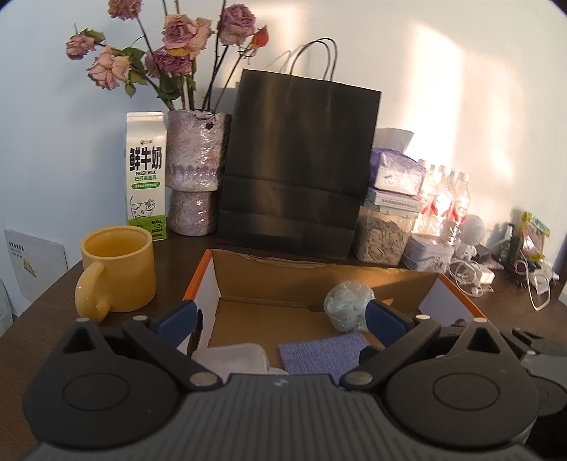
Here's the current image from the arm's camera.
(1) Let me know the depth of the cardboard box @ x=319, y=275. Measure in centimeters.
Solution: roughly 32.7 centimeters
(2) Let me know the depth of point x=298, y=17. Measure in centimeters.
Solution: roughly 43.3 centimeters
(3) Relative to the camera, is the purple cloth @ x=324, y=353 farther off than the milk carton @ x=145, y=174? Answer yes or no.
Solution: no
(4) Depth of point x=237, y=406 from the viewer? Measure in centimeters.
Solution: roughly 4.9 centimeters
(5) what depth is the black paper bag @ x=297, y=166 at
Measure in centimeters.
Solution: roughly 45.6 centimeters
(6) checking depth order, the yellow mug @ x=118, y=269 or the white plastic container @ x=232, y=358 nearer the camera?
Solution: the white plastic container
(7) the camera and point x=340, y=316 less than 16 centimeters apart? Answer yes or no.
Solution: no
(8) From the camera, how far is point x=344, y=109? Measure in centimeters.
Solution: roughly 41.6 centimeters
